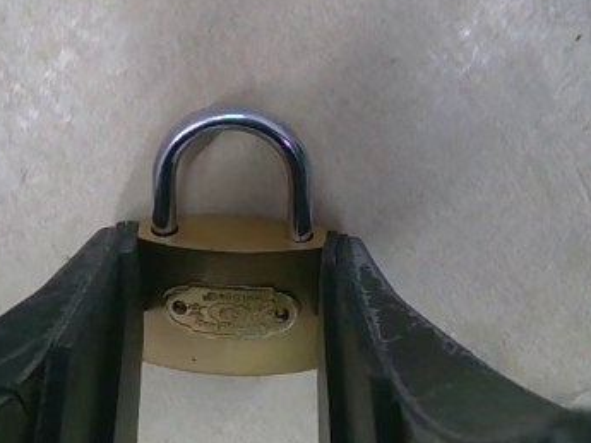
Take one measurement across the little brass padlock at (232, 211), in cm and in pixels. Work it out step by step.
Real span ≈ 5.3 cm
Edges: (232, 110), (232, 373)
Span in pixels = 373 - 110 = 263 px
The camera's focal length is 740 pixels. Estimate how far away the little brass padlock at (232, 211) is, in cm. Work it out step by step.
Depth = focal length × real span / span in pixels = 740 × 5.3 / 263 = 14.9 cm
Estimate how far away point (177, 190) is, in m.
0.149
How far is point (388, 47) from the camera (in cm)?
14.1
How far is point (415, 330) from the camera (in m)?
0.093
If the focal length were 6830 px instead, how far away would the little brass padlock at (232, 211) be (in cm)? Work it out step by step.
Depth = focal length × real span / span in pixels = 6830 × 5.3 / 263 = 137.6 cm
